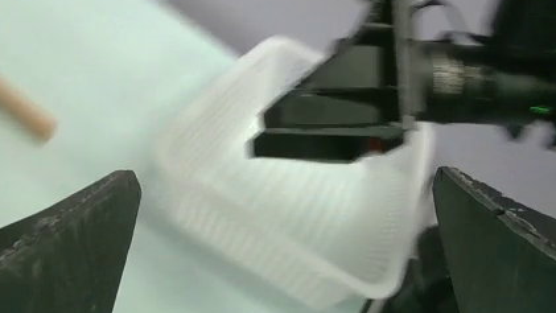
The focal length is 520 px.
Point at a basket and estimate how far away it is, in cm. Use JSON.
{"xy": [325, 230], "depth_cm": 62.1}
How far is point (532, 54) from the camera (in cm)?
34.6
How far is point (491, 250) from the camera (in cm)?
10.8
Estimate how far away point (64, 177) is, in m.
0.530
